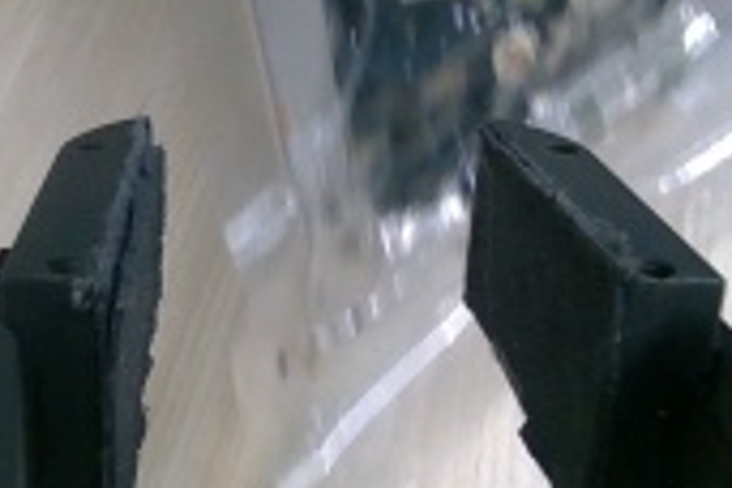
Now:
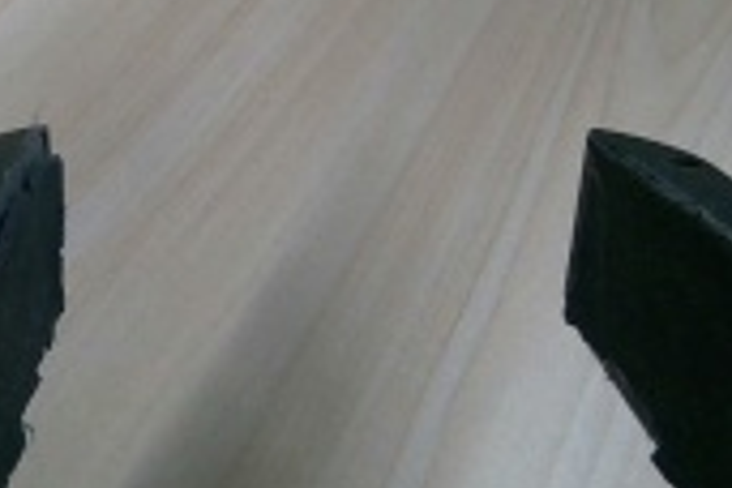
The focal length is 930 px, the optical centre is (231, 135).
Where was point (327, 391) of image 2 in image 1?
out of view
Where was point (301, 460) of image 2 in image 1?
out of view
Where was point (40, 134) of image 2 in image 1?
on the gripper
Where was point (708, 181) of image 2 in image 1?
on the gripper
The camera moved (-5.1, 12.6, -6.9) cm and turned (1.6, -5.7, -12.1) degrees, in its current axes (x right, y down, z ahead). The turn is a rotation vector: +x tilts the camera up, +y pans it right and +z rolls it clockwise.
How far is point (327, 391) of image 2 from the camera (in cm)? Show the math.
Same point in image 1: out of view, so can't triangulate
Depth by eye ≈ 15.2 cm
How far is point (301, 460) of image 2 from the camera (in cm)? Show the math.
Same point in image 1: out of view, so can't triangulate
Depth by eye ≈ 14.6 cm
